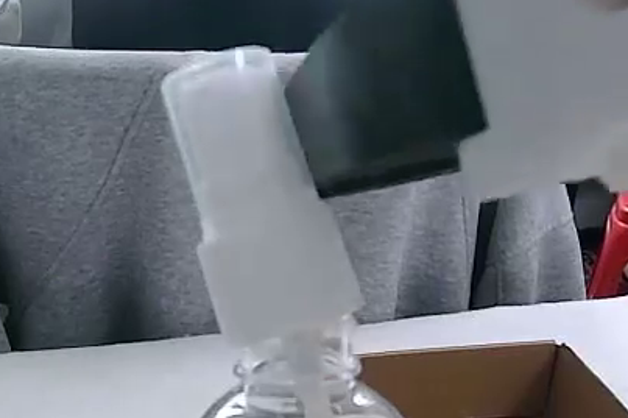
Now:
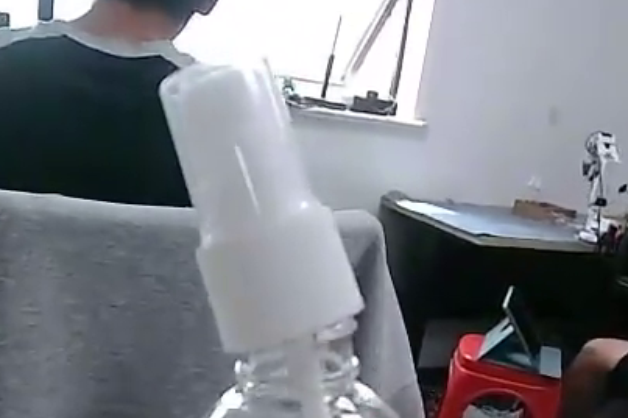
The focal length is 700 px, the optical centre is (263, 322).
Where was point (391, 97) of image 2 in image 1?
out of view
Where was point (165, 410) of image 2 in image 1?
hidden
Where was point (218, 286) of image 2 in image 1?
moved
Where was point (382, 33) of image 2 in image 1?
out of view
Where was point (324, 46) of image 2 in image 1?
out of view
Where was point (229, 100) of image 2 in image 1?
moved
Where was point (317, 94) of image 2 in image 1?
out of view
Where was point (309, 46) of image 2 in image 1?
out of view
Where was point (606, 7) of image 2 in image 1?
out of view
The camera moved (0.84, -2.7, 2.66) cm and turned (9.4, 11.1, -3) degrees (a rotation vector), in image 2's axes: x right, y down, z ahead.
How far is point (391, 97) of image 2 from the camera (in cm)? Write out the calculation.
Match in image 1: out of view, so can't triangulate
Depth by eye ≈ 229.3 cm
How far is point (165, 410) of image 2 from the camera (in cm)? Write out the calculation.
Match in image 1: hidden, so can't triangulate
Depth by eye ≈ 52.2 cm
